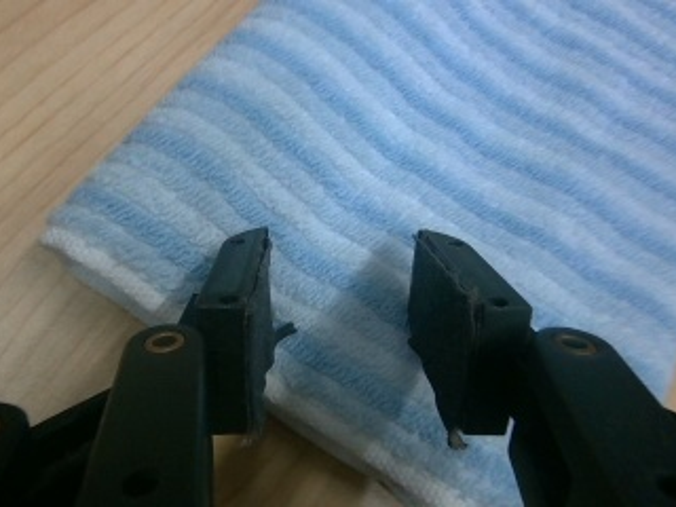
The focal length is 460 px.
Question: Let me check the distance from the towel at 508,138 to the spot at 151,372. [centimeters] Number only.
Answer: 13.4

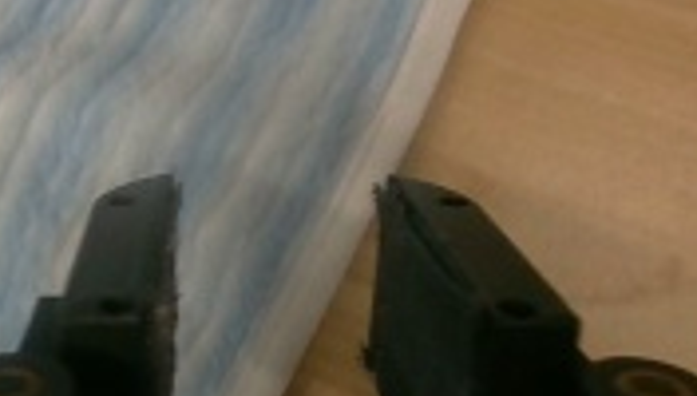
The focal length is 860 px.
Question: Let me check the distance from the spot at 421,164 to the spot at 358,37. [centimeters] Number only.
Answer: 2.4

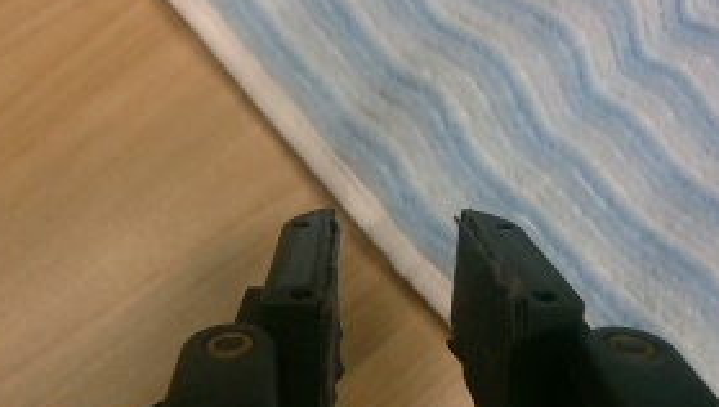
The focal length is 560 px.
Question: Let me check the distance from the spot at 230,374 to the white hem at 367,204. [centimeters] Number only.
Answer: 8.1

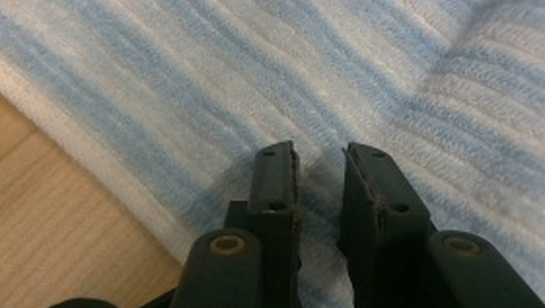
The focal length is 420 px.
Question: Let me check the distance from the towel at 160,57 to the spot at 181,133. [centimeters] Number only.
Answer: 2.3

